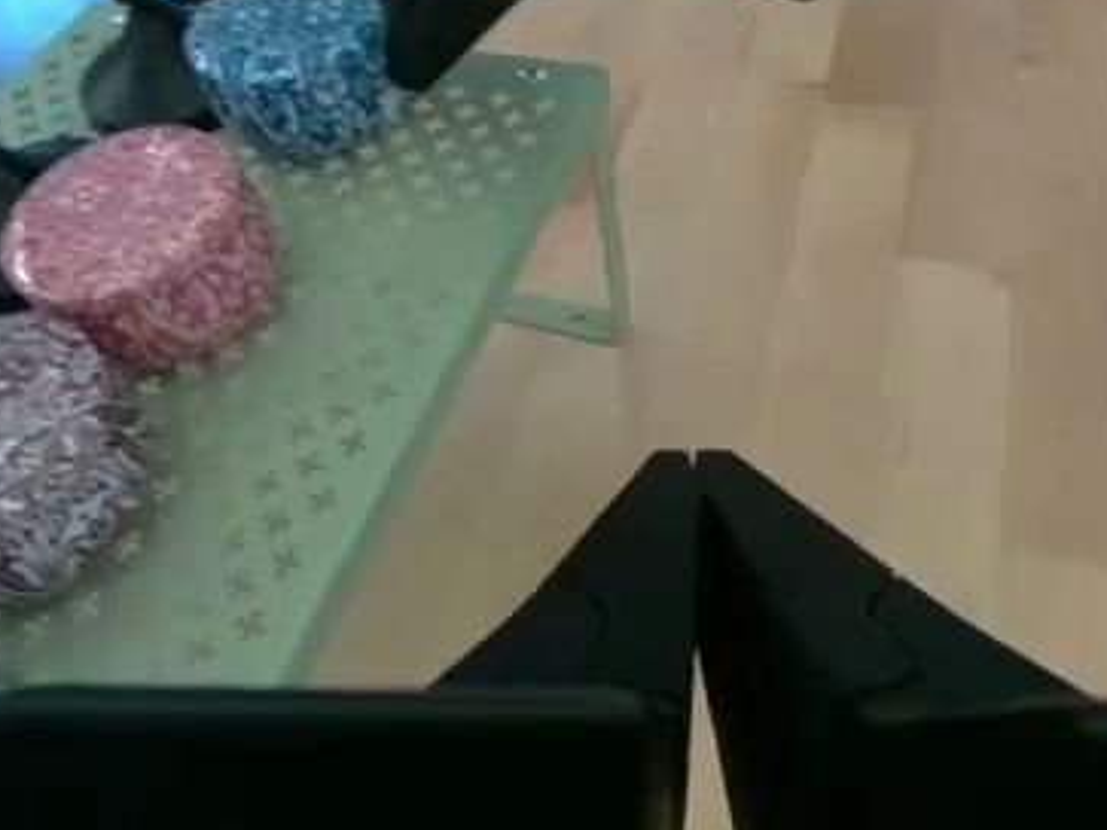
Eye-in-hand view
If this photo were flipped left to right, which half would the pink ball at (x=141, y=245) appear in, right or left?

Right

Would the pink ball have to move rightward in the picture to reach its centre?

Yes

